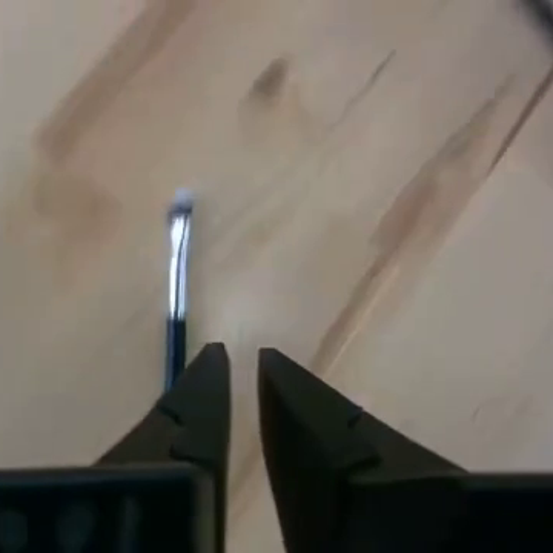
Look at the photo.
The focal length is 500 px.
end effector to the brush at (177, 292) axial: 0.055m
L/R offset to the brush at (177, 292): 0.019m left
